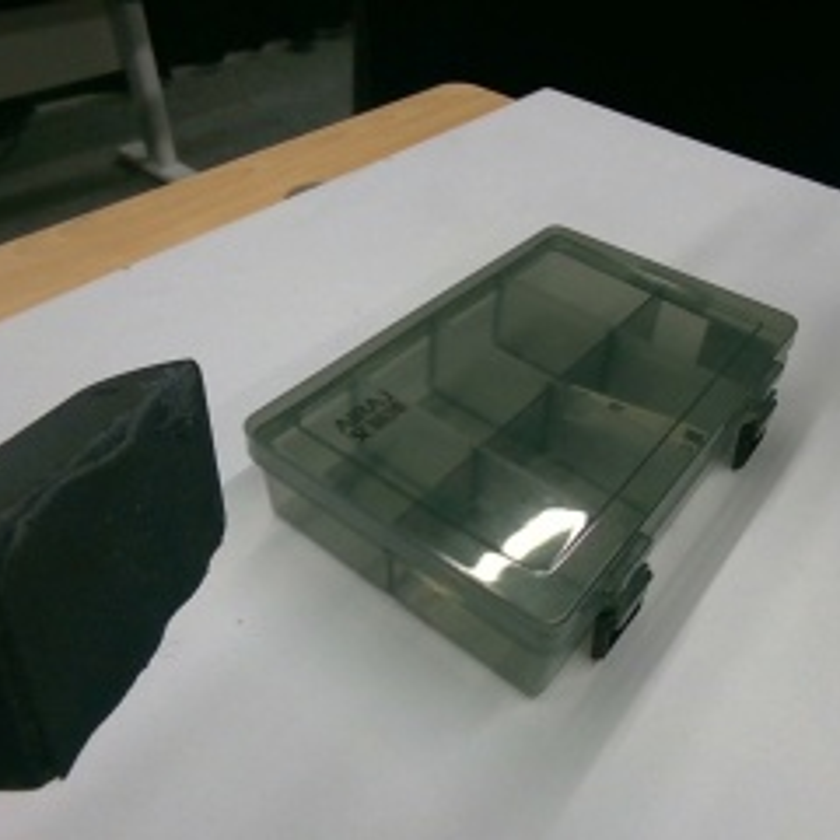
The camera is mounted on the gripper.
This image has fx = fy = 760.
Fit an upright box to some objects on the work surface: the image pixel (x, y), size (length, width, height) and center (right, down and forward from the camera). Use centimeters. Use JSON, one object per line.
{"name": "green transparent plastic box", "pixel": [505, 460], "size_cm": [19.6, 14.2, 5.0], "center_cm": [5.3, 0.0, 30.8]}

